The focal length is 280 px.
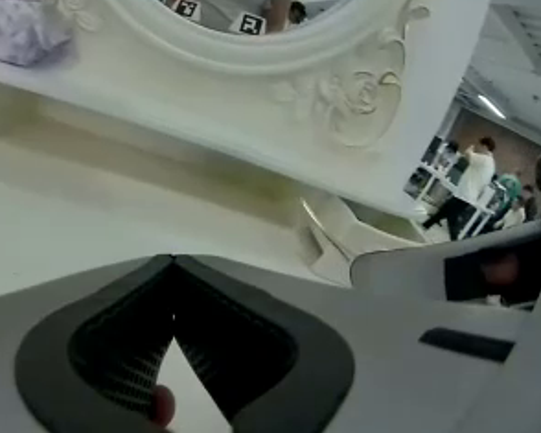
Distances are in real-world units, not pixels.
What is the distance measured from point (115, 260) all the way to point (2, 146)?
0.18 metres

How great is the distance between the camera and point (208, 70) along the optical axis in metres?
0.31

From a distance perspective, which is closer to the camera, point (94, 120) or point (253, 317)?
point (253, 317)

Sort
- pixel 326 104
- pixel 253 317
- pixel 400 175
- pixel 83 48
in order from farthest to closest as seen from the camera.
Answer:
1. pixel 400 175
2. pixel 326 104
3. pixel 83 48
4. pixel 253 317

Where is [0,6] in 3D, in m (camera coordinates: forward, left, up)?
(0.111, 0.218, 0.165)

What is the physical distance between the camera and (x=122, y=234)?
223mm

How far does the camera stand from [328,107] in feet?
1.29

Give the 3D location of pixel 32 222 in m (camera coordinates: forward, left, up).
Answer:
(0.170, 0.180, -0.018)

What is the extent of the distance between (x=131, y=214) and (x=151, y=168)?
9.6 centimetres

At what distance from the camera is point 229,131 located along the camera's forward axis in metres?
0.30

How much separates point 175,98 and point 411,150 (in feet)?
1.53

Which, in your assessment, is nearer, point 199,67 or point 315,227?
point 199,67

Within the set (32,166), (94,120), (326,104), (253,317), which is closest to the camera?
(253,317)

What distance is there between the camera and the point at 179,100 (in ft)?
1.03

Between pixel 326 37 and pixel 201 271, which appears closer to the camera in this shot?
pixel 201 271

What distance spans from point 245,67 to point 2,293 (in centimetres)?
33.2

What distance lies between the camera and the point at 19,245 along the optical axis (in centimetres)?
15.2

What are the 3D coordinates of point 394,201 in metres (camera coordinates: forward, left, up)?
(0.376, -0.160, 0.013)

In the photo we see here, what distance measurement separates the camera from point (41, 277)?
150 mm

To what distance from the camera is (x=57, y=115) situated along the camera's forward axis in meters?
0.27

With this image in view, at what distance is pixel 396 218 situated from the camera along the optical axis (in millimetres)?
425

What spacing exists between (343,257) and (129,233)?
0.22 m

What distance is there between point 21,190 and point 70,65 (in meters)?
0.16
